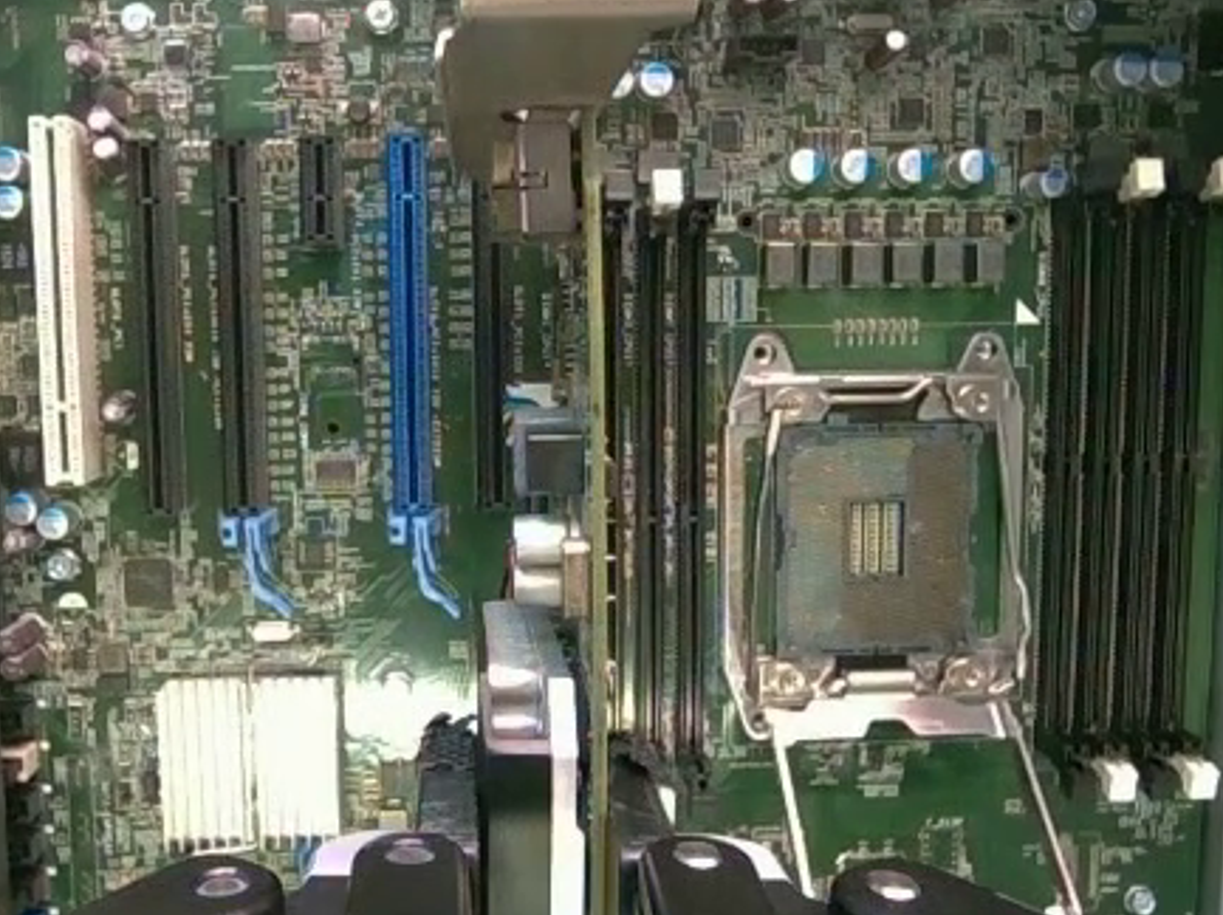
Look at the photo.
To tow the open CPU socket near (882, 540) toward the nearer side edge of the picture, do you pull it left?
no
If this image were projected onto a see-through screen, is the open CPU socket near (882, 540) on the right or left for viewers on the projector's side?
right
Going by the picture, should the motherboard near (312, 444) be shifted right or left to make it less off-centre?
right
